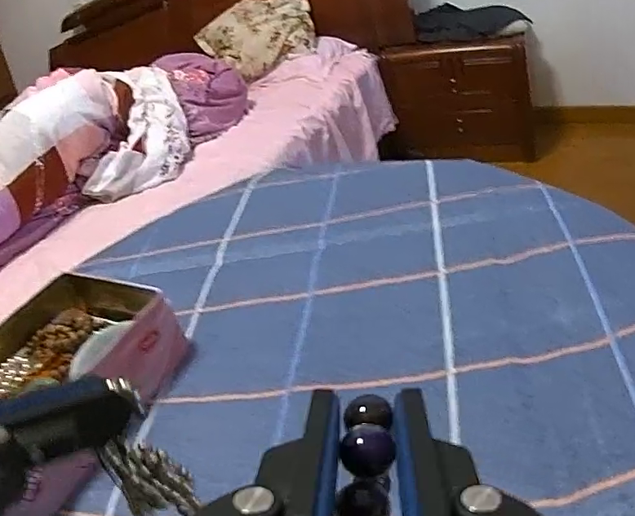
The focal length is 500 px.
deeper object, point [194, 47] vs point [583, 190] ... Point [194, 47]
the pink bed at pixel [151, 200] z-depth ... 1.04m
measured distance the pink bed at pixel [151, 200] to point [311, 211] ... 0.70m
